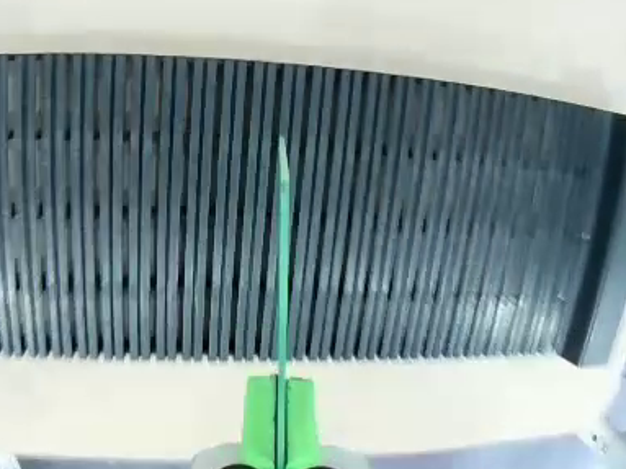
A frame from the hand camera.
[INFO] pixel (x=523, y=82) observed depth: 0.358 meters
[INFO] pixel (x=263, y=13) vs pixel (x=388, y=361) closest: pixel (x=263, y=13)
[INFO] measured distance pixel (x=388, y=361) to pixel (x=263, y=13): 0.240 meters
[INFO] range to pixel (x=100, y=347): 0.332 meters
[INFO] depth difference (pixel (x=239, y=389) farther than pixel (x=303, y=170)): 0.054 meters
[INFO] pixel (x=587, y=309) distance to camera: 0.378 meters
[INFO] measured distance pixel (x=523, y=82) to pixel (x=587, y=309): 0.161 meters
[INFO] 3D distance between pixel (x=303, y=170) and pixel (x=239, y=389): 0.154 meters
